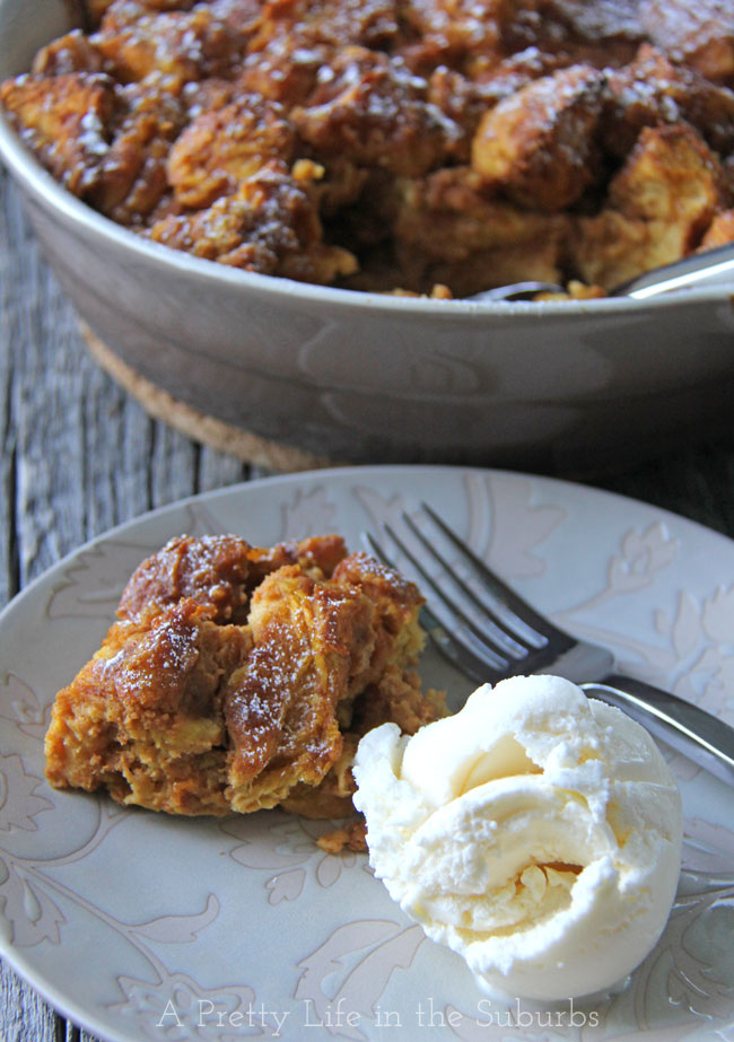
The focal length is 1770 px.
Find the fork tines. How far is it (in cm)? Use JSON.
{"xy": [468, 603], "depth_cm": 36.2}
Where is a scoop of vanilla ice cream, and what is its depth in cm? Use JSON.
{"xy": [527, 834], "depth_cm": 28.4}
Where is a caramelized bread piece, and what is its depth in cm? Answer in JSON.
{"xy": [242, 677], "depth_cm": 31.2}
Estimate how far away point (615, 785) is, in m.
0.286
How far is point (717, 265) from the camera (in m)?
0.384
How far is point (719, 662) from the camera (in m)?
0.344
